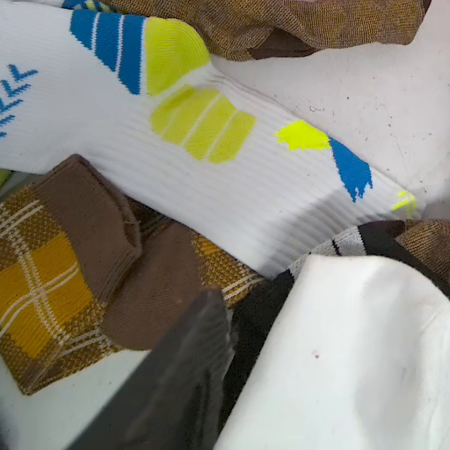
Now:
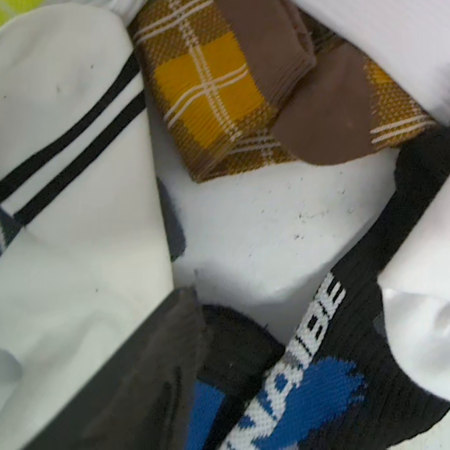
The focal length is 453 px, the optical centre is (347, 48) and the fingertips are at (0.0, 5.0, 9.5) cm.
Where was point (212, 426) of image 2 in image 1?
out of view
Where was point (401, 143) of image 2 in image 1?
[232, 305]
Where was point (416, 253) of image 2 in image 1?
[246, 413]
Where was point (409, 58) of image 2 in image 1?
[235, 224]
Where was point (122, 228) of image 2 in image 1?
out of view
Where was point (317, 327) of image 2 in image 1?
out of view
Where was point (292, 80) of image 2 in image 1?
[118, 273]
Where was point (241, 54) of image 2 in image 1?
[72, 253]
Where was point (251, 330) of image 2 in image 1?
out of view
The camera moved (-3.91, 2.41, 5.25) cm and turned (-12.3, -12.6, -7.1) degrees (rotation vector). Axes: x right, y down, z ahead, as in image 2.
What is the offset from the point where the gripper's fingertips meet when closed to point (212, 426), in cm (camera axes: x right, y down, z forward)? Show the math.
In image 1: out of view, so can't triangulate
Depth: about 16.8 cm
Right of the camera: about -5.1 cm
Down from the camera: about 13.1 cm
From the fingertips = (right, down, depth) - fingertips = (-5.1, 13.1, 16.8) - (0.0, 5.0, 9.5) = (-5.1, 8.1, 7.3) cm
Between the fingers? no
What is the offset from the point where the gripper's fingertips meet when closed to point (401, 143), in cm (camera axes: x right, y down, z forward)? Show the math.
In image 1: (232, 305)
Lens distortion: small
Corrected for the turn = (232, 305) rotated by (12.3, 12.6, 7.1) degrees = (318, 174)
Disparity in x = 318 - 401 = -83 px
Pixels from centre = 318 - 347 = -29 px
Depth = (focal length * move right - pixels from centre * move ahead) / disparity = (453 * (-3.91) - (-29) * 5.25) / (-83) = (-1771.23 - (-152.25)) / (-83) = -1618.98 / (-83) = 19.5 cm
Right of the camera: about 2.3 cm
Down from the camera: about 3.8 cm
From the fingertips = (right, down, depth) - fingertips = (2.3, 3.8, 19.5) - (0.0, 5.0, 9.5) = (2.3, -1.2, 10.0) cm
Between the fingers? no
